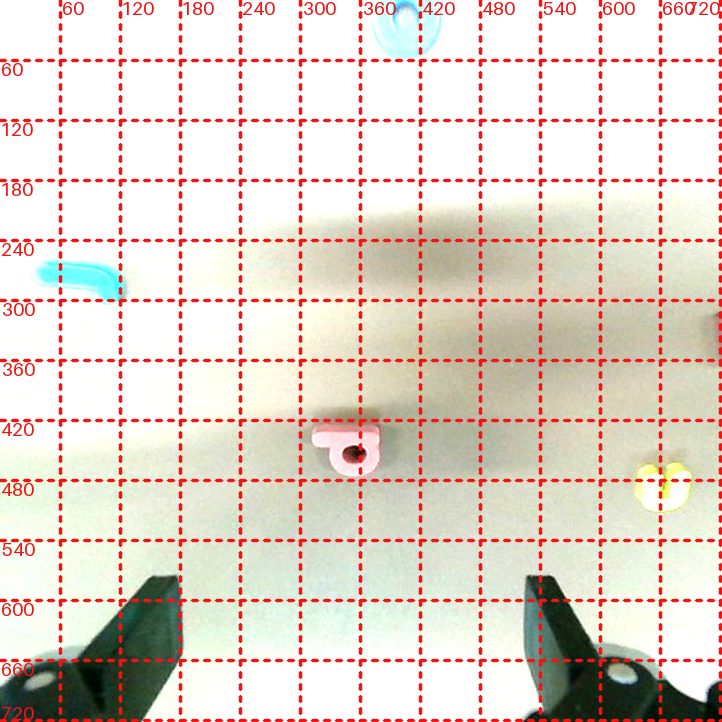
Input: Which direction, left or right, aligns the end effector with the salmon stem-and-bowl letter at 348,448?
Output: left
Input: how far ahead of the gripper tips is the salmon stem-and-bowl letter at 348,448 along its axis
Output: 12.4 centimetres in the pointing direction.
